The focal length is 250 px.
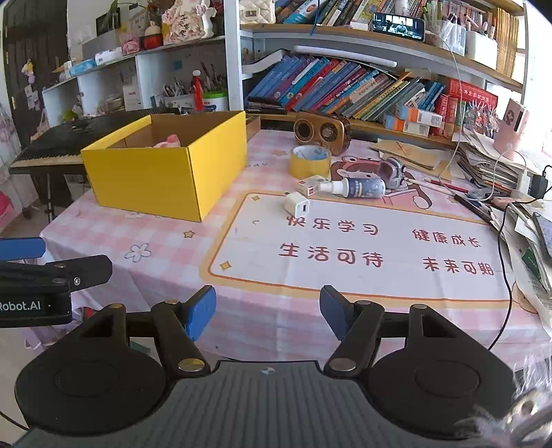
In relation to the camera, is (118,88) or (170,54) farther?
(118,88)

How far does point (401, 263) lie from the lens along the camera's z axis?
303 millimetres

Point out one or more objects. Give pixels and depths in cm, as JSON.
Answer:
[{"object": "lettered desk mat", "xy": [362, 248], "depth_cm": 32.8}, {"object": "spray bottle", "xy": [355, 188], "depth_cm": 40.7}, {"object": "white charger plug", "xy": [297, 204], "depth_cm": 36.7}, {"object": "small carton", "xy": [312, 184], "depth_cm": 43.2}]

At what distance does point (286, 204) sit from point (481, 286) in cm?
32.0

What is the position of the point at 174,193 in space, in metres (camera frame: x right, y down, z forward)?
(-0.132, -0.051, 0.352)

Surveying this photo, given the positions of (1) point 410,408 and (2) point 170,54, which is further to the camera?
(2) point 170,54

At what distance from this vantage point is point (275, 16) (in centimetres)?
55.8

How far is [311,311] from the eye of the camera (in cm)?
25.6

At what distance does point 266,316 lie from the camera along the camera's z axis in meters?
0.268

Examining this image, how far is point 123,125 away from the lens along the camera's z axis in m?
0.733

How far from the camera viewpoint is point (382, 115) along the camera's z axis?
0.697 meters

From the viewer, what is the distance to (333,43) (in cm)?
65.9

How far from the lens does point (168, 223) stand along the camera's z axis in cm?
37.4

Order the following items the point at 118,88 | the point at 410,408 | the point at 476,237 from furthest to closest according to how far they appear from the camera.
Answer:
the point at 118,88 → the point at 476,237 → the point at 410,408

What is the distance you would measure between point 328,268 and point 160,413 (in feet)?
0.920

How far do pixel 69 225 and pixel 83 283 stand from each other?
36.6 cm

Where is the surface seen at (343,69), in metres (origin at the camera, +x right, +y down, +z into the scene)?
(0.235, -0.483, 0.647)

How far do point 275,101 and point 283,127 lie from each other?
90mm
